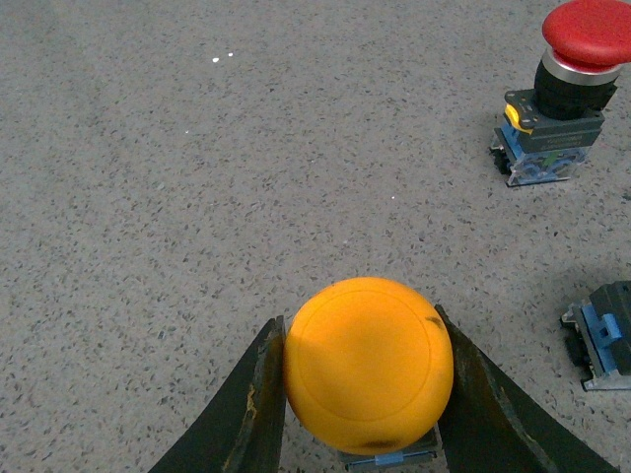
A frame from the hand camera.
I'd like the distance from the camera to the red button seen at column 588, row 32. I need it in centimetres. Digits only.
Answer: 14.3
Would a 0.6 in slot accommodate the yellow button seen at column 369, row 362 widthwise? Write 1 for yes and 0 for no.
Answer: 0
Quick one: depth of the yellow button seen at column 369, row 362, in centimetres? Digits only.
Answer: 8.1
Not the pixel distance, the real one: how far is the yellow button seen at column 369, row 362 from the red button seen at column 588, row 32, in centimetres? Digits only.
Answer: 14.9
